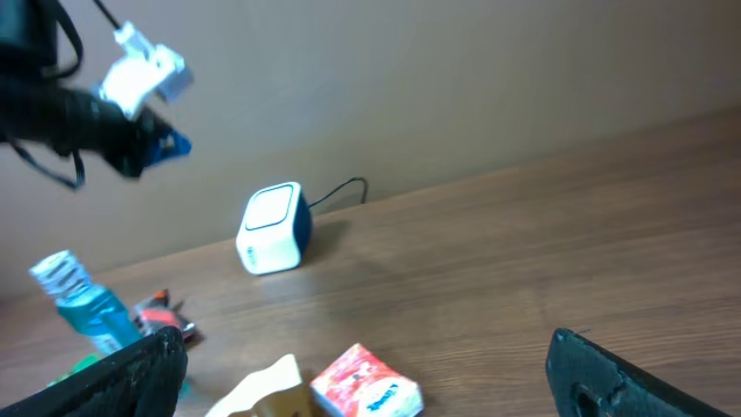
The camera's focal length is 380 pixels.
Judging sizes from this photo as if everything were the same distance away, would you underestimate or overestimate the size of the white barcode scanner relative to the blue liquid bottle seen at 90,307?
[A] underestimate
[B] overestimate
[A] underestimate
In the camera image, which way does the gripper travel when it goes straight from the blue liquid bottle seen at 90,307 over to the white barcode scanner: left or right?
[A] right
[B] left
[A] right
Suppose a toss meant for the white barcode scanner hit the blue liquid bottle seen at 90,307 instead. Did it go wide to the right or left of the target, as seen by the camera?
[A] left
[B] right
[A] left
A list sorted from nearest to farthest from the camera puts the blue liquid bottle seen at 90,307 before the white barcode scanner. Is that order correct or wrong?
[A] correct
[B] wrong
[A] correct
